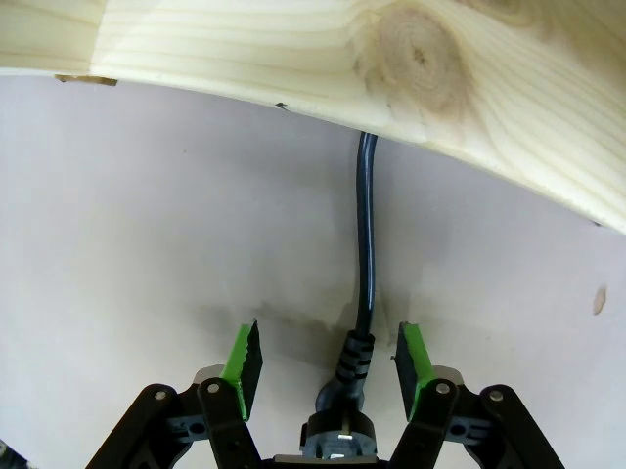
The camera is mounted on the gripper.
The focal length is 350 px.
Which is the more faraway one, the wooden shelf @ (293,48) or the table @ (148,215)? -> table
is the surface at (19,140) nearer to camera compared to the surface at (347,443)
Write 1 for yes and 0 for no. -> 0
Tell me how far it is between the surface at (401,138) and the table @ (148,215). (in cm) -> 12.9
For this image, determine the depth of the surface at (96,372). (in cm) -> 19.0
distance the surface at (96,372) and the wooden shelf @ (293,48)
(in cm) -> 22.2
